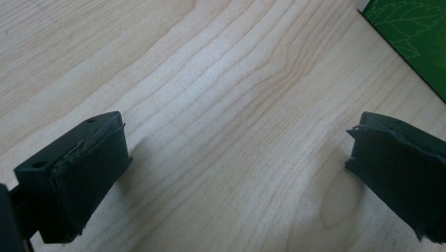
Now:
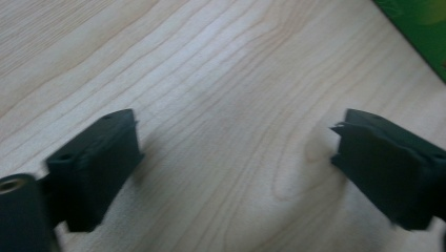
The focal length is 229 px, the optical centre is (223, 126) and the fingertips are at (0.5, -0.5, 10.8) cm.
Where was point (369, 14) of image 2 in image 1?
[382, 54]
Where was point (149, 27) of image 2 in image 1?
[146, 70]
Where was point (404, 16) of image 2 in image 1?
[421, 57]
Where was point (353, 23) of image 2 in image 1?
[366, 64]
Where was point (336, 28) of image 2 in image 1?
[347, 70]
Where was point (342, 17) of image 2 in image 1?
[353, 57]
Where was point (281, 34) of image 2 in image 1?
[289, 76]
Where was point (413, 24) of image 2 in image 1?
[431, 66]
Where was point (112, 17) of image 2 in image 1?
[106, 59]
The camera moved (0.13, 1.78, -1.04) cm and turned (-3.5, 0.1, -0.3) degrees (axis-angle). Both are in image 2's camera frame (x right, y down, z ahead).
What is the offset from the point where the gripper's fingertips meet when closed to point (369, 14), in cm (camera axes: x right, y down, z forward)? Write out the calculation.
In image 1: (382, 54)
Lens distortion: small
With the camera's turn undone = (382, 54) rotated by (3.5, -0.1, 0.3) degrees = (385, 39)
Shift in y = 39 - 14 = 25 px
Pixels from centre = 39 - 126 = -87 px
Depth = (focal length * move down - pixels from centre * move ahead) / shift = (229 * 1.78 - (-87) * (-1.04)) / 25 = (407.62 - 90.48) / 25 = 317.14 / 25 = 12.7 cm
Right of the camera = (x - centre x) * depth / focal length = (369 - 223) * 12.7 / 229 = 8.1 cm
Down from the camera = (y - centre y) * depth / focal length = (14 - 126) * 12.7 / 229 = -6.2 cm
Offset = (right, down, depth) - fingertips = (8.1, -6.2, 12.7) - (0.5, -0.5, 10.8) = (7.6, -5.7, 1.9) cm
Between the fingers? no
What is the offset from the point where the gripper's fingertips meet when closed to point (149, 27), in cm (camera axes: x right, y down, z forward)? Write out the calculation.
In image 1: (146, 70)
Lens distortion: small
With the camera's turn undone = (146, 70) rotated by (3.5, -0.1, 0.3) degrees = (145, 54)
Shift in y = 54 - 27 = 27 px
Pixels from centre = 54 - 126 = -72 px
Depth = (focal length * move down - pixels from centre * move ahead) / shift = (229 * 1.78 - (-72) * (-1.04)) / 27 = (407.62 - 74.88) / 27 = 332.74 / 27 = 12.3 cm
Right of the camera = (x - centre x) * depth / focal length = (149 - 223) * 12.3 / 229 = -4.0 cm
Down from the camera = (y - centre y) * depth / focal length = (27 - 126) * 12.3 / 229 = -5.3 cm
Offset = (right, down, depth) - fingertips = (-4.0, -5.3, 12.3) - (0.5, -0.5, 10.8) = (-4.5, -4.8, 1.5) cm
Between the fingers? no
